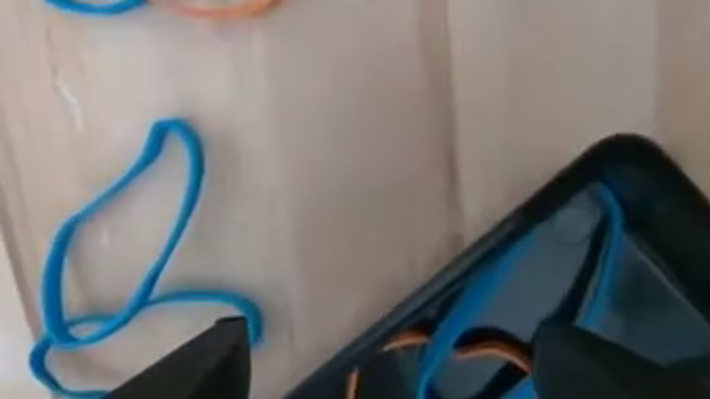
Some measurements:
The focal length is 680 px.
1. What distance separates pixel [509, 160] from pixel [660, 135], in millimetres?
Around 34mm, point to point.
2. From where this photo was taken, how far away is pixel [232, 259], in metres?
It's roughly 0.188m from the lens.
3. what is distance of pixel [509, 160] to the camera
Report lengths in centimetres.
Its depth is about 16.5cm.
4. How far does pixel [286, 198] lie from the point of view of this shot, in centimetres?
Maybe 17.9cm.
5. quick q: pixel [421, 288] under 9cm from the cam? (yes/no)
No.
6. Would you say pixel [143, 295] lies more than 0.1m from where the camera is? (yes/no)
Yes.
